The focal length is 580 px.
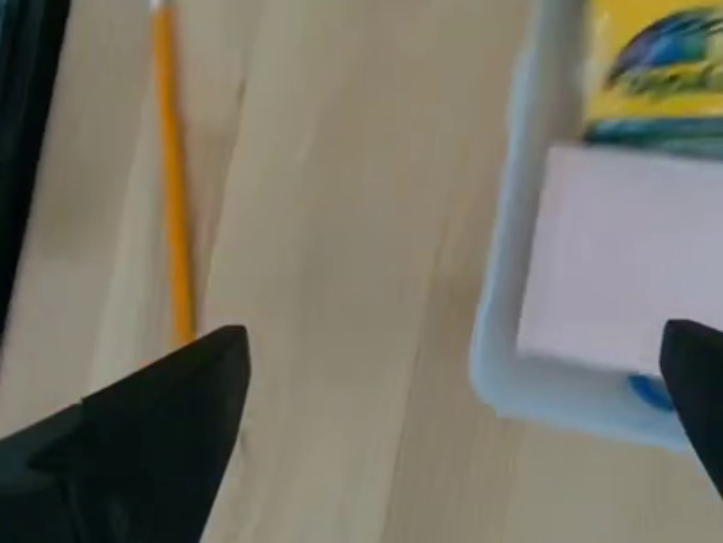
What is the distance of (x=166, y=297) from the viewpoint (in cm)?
26.0

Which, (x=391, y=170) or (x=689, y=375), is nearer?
(x=689, y=375)

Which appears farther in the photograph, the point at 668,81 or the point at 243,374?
the point at 668,81

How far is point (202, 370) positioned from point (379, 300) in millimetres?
151

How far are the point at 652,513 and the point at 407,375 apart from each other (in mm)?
103

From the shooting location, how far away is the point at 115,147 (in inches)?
10.55

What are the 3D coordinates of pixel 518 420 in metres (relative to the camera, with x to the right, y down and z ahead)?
(0.060, 0.057, 0.221)

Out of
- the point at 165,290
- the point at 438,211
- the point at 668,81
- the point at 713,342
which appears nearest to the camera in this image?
the point at 713,342

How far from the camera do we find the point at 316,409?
242mm

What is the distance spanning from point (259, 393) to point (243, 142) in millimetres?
106

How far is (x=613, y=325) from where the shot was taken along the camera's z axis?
0.195m

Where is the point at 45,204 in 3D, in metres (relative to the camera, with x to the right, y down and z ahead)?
(-0.145, -0.031, 0.278)

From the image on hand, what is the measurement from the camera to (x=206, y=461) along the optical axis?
0.090 meters

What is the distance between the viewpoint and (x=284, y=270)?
24.6 cm

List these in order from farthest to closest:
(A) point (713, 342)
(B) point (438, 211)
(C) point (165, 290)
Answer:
(C) point (165, 290)
(B) point (438, 211)
(A) point (713, 342)

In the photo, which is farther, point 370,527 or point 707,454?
point 370,527

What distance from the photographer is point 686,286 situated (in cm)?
18.8

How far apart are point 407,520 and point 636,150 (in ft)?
0.536

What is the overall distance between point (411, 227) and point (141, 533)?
17.2 centimetres

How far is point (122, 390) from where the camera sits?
0.260 feet

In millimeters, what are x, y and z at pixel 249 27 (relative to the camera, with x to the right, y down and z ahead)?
(-48, -105, 251)

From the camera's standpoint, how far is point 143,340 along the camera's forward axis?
26.3cm

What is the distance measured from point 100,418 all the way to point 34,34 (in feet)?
0.869
